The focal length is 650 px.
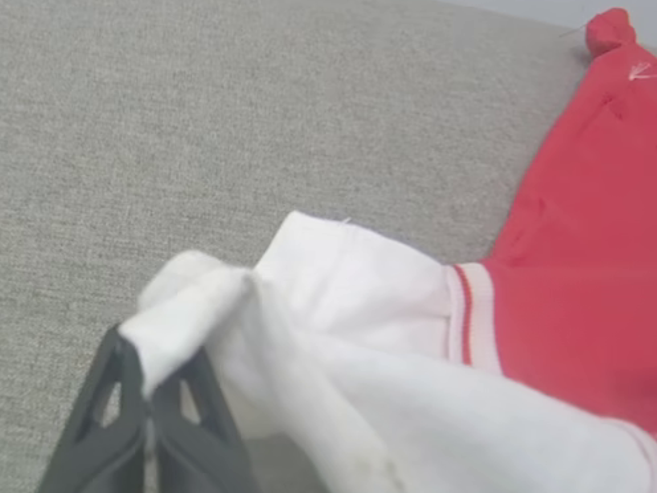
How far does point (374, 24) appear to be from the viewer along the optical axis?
0.374m

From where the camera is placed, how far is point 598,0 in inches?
25.02

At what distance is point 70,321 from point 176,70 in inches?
5.62

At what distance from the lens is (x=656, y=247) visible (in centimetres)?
26.5

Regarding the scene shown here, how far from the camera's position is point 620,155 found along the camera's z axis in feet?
1.016

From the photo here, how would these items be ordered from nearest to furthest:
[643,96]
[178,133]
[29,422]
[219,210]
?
[29,422] → [219,210] → [178,133] → [643,96]

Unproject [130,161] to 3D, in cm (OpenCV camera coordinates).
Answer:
(-6.8, -3.0, 22.0)

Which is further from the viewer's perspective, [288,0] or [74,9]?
[288,0]

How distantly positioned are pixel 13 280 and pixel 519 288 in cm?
15.3

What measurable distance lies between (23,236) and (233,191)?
0.240 feet

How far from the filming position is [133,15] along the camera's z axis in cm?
30.9

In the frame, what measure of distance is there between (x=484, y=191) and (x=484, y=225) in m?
0.022

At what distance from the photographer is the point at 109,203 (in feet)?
0.664

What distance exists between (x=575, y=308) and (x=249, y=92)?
0.148 metres

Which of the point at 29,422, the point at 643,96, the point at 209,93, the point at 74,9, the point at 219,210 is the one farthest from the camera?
the point at 643,96

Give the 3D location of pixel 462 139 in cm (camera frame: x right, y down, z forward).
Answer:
(5.3, -4.3, 29.0)

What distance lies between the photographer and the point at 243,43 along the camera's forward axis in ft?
1.018

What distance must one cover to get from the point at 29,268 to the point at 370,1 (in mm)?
295

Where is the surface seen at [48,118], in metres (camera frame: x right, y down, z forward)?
(-0.102, -0.048, 0.226)

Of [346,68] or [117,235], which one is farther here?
[346,68]

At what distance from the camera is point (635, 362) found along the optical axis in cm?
21.0

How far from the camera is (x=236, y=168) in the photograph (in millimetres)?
234

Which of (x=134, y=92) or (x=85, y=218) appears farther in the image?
(x=134, y=92)
